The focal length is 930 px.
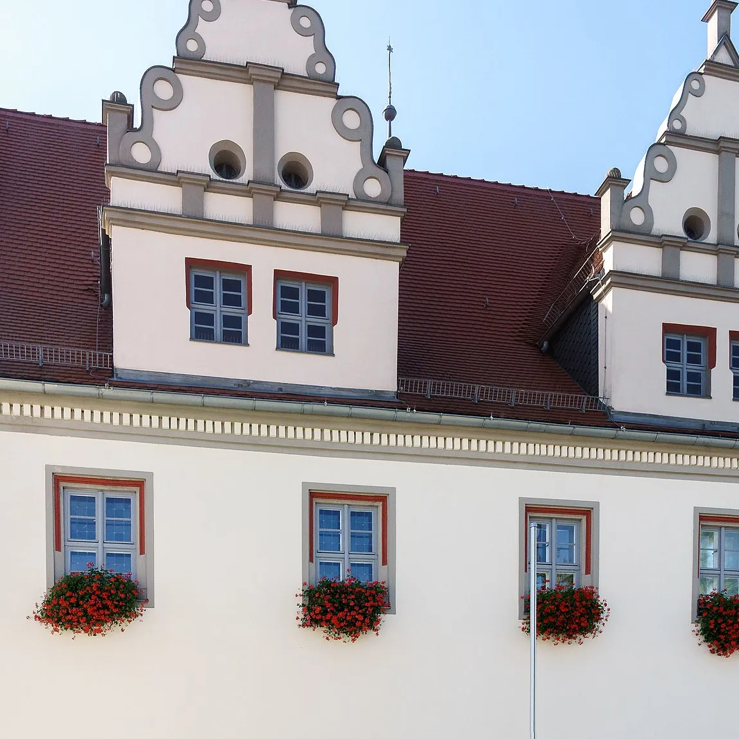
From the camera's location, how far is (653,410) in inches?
515

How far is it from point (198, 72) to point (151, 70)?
0.58 metres

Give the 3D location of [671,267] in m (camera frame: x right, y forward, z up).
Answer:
(4.30, 13.49, 1.42)

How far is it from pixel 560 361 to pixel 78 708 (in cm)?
829

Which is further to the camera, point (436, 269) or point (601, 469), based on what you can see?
point (436, 269)

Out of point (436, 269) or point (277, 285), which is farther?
point (436, 269)

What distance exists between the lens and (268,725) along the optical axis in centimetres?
1049

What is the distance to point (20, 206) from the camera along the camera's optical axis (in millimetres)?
13354

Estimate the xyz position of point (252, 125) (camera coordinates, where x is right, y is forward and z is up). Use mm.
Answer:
(-1462, 11939, 3016)

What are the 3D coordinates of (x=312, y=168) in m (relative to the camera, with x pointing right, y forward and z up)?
(-0.72, 12.08, 2.52)

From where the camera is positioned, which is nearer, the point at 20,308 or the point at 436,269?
the point at 20,308

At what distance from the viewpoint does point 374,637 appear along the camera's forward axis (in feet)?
36.2

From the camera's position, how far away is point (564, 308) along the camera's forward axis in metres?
14.2

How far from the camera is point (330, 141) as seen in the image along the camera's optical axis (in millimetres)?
12179

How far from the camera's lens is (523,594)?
1179cm

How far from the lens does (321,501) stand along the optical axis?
11366 mm

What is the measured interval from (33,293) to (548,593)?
298 inches

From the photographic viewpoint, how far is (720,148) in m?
14.0

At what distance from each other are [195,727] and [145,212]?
6.04 m

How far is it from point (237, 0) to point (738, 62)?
7.59m

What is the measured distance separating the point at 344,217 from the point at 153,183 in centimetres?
237
